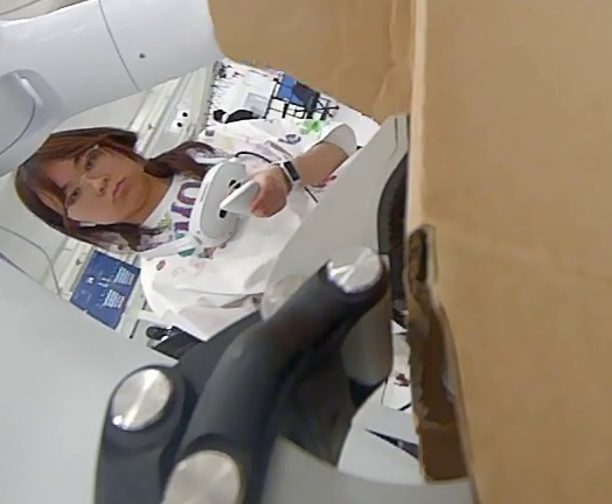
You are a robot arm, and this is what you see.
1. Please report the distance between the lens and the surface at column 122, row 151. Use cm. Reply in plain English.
It's 109.4 centimeters away.
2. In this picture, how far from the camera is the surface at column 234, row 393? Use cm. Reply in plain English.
About 7.6 centimeters from the camera.
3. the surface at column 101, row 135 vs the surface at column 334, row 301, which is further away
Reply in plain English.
The farther one is the surface at column 101, row 135.
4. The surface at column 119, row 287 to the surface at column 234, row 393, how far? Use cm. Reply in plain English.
Somewhere around 494.0 centimeters.
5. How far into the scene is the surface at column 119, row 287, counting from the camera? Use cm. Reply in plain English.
It's 482.2 centimeters away.
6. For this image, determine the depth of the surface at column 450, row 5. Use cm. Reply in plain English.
8.3 centimeters.
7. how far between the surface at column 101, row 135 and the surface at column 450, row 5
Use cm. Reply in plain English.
About 109.5 centimeters, straight-line.
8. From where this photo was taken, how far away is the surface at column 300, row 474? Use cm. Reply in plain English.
Maybe 7.3 centimeters.
